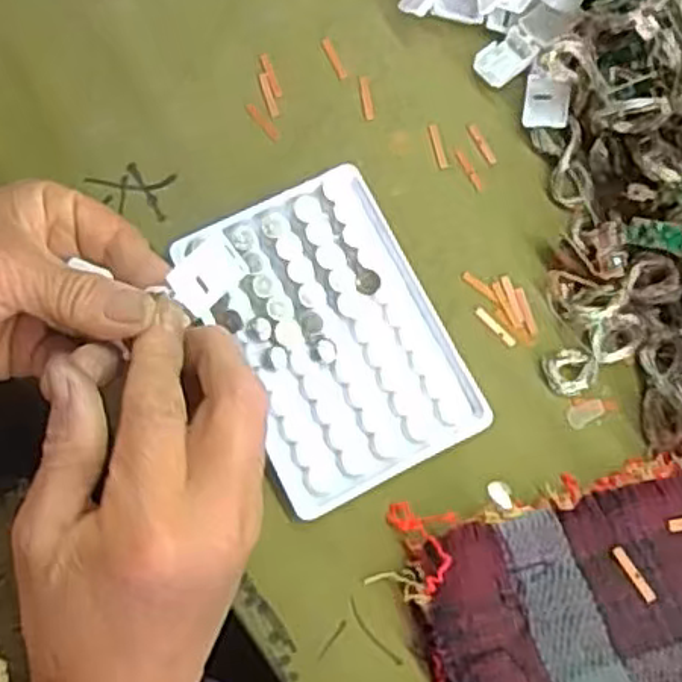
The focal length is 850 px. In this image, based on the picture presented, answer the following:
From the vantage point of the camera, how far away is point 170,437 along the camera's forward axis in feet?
0.86

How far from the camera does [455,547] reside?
1.175ft

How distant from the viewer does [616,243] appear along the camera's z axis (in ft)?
1.28

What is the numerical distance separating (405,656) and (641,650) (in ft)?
0.30

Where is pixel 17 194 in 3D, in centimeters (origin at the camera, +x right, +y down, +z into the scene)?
(-12.1, -5.5, 30.3)

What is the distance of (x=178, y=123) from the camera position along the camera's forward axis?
14.94 inches

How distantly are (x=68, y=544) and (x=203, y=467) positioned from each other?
4.7 cm

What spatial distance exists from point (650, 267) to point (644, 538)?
0.372 ft

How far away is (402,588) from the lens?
1.196 ft

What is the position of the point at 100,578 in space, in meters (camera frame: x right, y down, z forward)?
(-0.071, 0.069, 0.253)

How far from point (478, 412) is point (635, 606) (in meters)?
0.09

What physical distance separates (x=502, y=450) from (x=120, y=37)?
0.835 feet

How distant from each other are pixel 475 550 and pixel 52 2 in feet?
1.01

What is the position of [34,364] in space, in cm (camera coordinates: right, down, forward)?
(-11.9, 0.9, 31.9)

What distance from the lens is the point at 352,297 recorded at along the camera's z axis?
14.88 inches

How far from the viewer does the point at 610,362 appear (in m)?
0.40

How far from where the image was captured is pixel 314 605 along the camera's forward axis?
362 mm

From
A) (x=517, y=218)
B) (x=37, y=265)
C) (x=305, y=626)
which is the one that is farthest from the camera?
(x=517, y=218)

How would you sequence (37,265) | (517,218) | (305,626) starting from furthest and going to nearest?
(517,218) → (305,626) → (37,265)

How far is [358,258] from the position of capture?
378 millimetres

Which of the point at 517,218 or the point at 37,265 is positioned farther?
the point at 517,218

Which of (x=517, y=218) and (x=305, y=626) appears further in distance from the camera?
(x=517, y=218)
